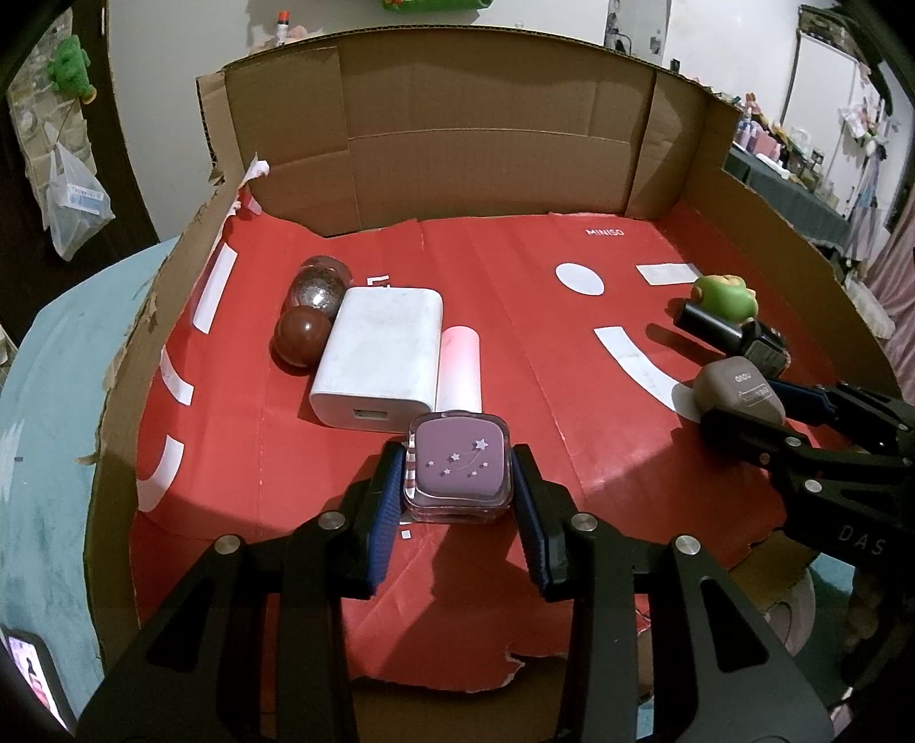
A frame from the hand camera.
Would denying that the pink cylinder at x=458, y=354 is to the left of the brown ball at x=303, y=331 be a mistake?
no
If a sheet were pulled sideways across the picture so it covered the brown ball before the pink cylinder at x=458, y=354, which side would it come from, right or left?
left
